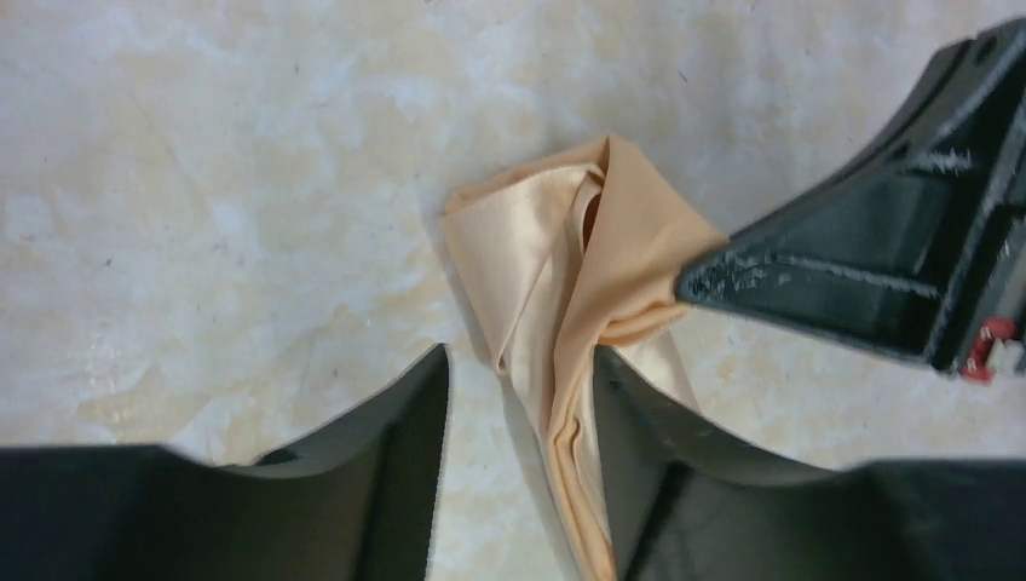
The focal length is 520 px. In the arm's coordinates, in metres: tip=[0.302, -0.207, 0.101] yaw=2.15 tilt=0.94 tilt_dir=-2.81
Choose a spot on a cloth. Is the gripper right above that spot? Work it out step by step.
Cloth: pixel (575, 235)
Where the gripper would land: (460, 340)
Gap right in the picture ≈ 0.046 m
Gap up in the picture ≈ 0.045 m
Picture right, in the arm's axes = (cos(yaw), sin(yaw)) = (cos(2.15), sin(2.15)) = (-0.547, 0.837)
Picture up, in the arm's axes = (-sin(yaw), cos(yaw)) = (-0.837, -0.547)
Move = gap right · picture right + gap up · picture up = 0.046 · (-0.547, 0.837) + 0.045 · (-0.837, -0.547) = (-0.063, 0.014) m
New position = tip + move = (0.302, -0.207) + (-0.063, 0.014) = (0.239, -0.193) m
Distance to move = √((-0.063)² + 0.014²) = 0.065 m
Lined up (within 0.02 m)? 0.065 ≥ 0.02, so no
